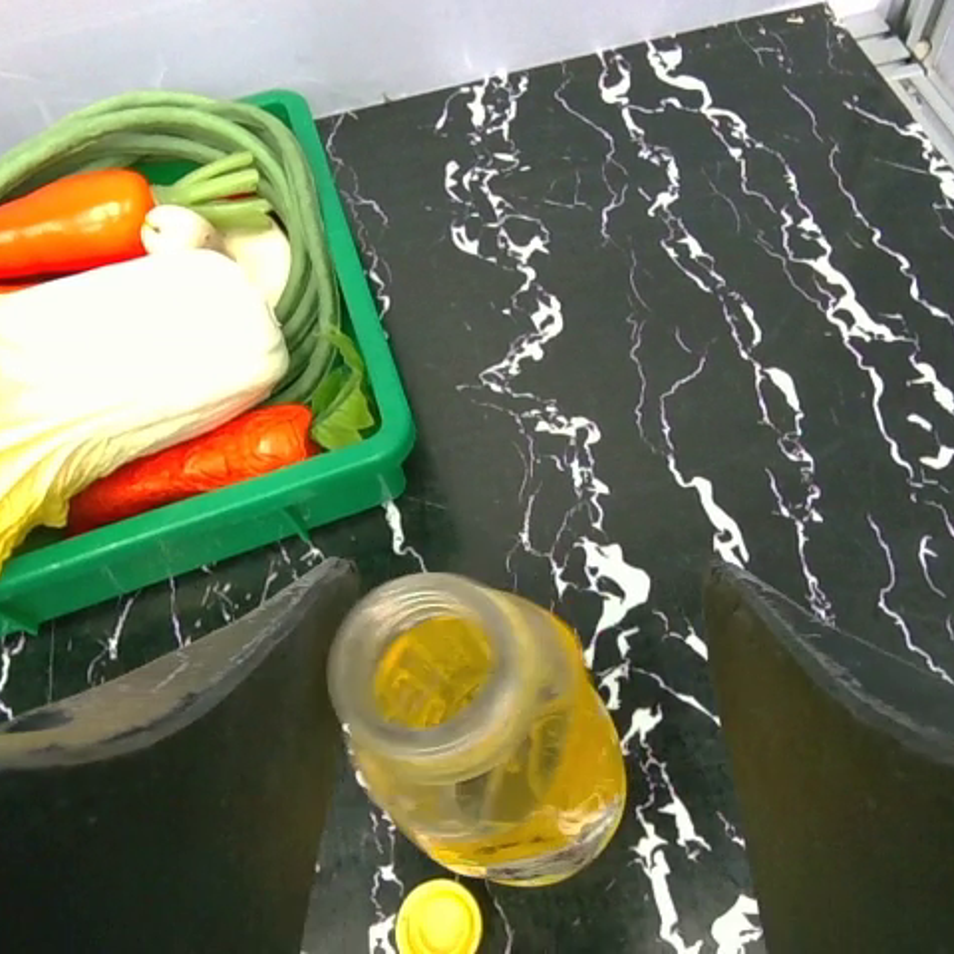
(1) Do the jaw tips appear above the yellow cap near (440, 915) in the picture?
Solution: Yes.
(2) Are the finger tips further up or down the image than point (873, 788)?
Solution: Up.
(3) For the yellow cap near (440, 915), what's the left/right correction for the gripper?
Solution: 3.5 centimeters left.
